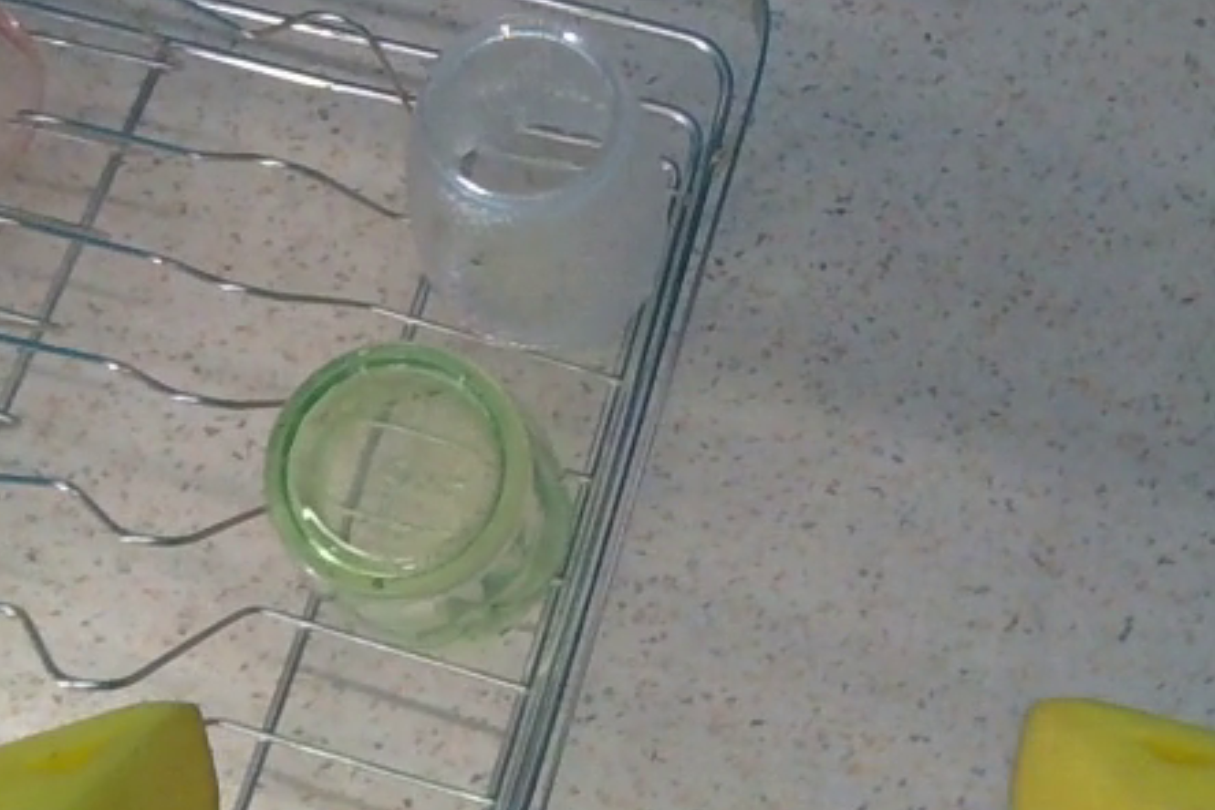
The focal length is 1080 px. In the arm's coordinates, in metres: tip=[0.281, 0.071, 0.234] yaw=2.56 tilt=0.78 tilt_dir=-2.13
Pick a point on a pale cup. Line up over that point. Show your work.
Pale cup: at (532, 190)
Going straight down, the gripper lands at: (623, 724)
Gap right in the image: about -0.018 m
Gap up in the image: about 0.114 m
Image right, in the arm's axes = (cos(yaw), sin(yaw)) = (cos(2.56), sin(2.56)) = (-0.836, 0.549)
Image up, in the arm's axes = (-sin(yaw), cos(yaw)) = (-0.549, -0.836)
Move = gap right * image right + gap up * image up = -0.018 * (-0.836, 0.549) + 0.114 * (-0.549, -0.836) = (-0.048, -0.105) m
Goal = tip + move = (0.281, 0.071) + (-0.048, -0.105) = (0.233, -0.034) m
Length of the move = sqrt((-0.048)^2 + (-0.105)^2) = 0.115 m
Lined up before the move (within 0.02 m)? 0.115 >= 0.02, so no
